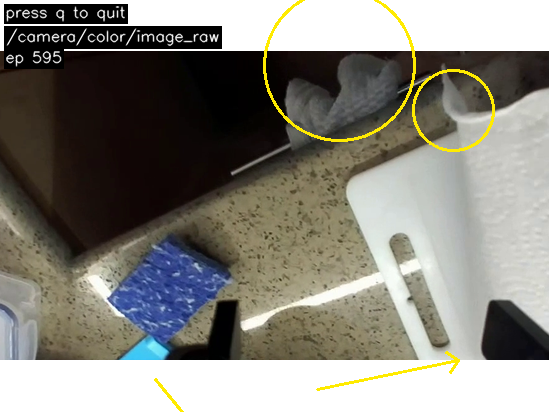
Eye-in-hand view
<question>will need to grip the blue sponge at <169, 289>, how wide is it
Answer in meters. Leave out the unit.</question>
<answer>0.068</answer>
